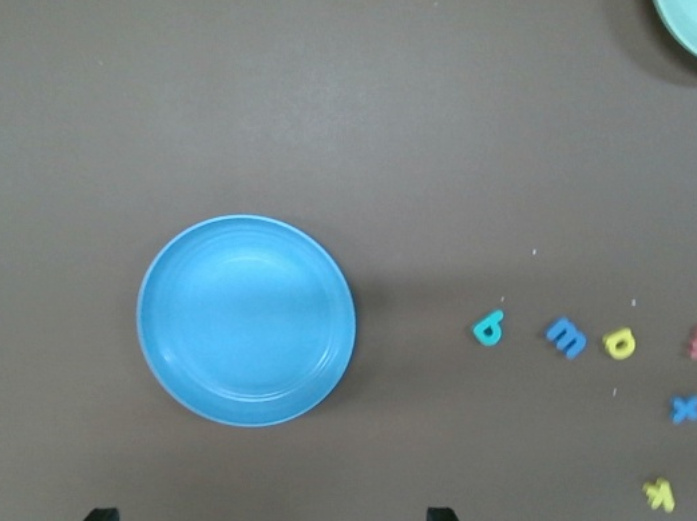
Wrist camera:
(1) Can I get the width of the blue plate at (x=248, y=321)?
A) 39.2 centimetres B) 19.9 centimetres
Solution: B
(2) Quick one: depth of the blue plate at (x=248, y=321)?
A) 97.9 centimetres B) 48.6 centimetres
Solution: B
